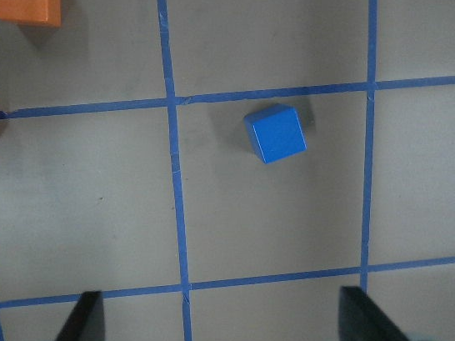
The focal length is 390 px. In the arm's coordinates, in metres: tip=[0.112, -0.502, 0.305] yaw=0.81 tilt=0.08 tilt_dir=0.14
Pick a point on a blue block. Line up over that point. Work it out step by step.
Blue block: at (274, 127)
Going straight down, the gripper lands at: (185, 167)
Gap right in the image ≈ 0.094 m
Gap up in the image ≈ 0.049 m
Image right, in the arm's axes = (cos(yaw), sin(yaw)) = (cos(0.81), sin(0.81)) = (0.689, 0.724)
Image up, in the arm's axes = (-sin(yaw), cos(yaw)) = (-0.724, 0.689)
Move = gap right × image right + gap up × image up = 0.094 × (0.689, 0.724) + 0.049 × (-0.724, 0.689) = (0.029, 0.102) m
Goal = tip + move = (0.112, -0.502) + (0.029, 0.102) = (0.141, -0.400) m
Length of the move = √(0.029² + 0.102²) = 0.106 m
Lined up before the move (within 0.02 m)? 0.106 ≥ 0.02, so no
